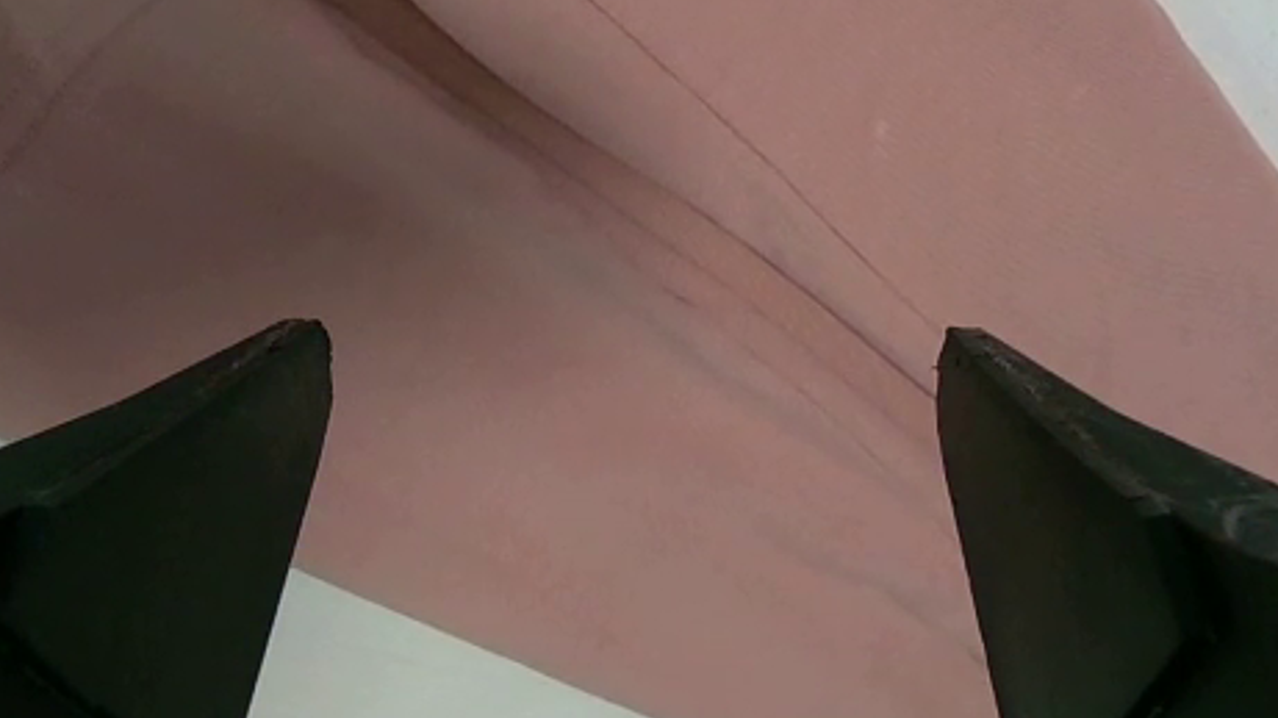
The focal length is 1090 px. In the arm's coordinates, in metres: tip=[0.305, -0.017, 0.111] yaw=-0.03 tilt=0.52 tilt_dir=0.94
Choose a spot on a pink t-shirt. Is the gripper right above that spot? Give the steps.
Pink t-shirt: pixel (716, 106)
Spot straight below the gripper: (502, 109)
Error right in the image ≈ 0.048 m
Error up in the image ≈ -0.005 m
Image right, in the arm's axes = (cos(yaw), sin(yaw)) = (cos(-0.03), sin(-0.03)) = (1.000, -0.030)
Image up, in the arm's axes = (-sin(yaw), cos(yaw)) = (0.030, 1.000)
Move = error right × image right + error up × image up = 0.048 × (1.000, -0.030) + (-0.005) × (0.030, 1.000) = (0.048, -0.006) m
Goal = tip + move = (0.305, -0.017) + (0.048, -0.006) = (0.353, -0.023) m
Length of the move = √(0.048² + (-0.006)²) = 0.048 m
Lined up (within 0.02 m)? 0.048 ≥ 0.02, so no
